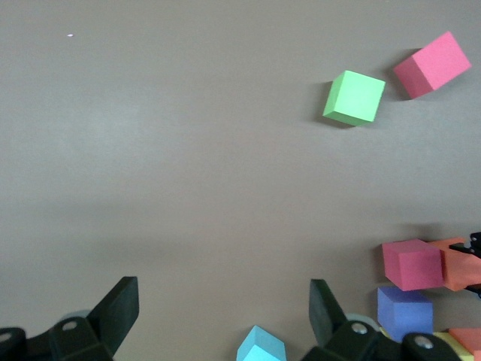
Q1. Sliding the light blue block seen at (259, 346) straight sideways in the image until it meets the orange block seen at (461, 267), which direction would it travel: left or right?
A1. Right

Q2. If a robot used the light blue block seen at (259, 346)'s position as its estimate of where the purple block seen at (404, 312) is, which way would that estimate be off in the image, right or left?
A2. Left

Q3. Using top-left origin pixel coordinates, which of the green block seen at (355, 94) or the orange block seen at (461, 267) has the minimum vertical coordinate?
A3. The green block

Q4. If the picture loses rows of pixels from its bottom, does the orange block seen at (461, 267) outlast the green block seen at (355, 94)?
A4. No

